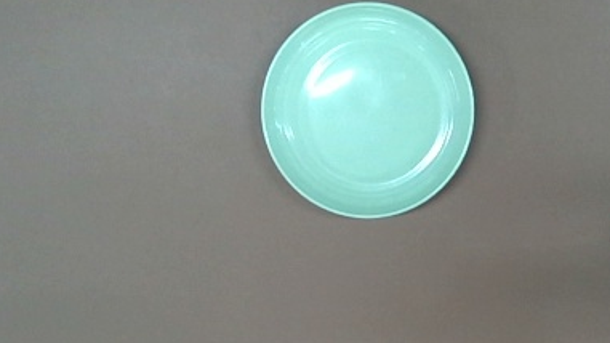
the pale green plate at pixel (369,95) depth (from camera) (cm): 59.5
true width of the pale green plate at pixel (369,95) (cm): 19.9
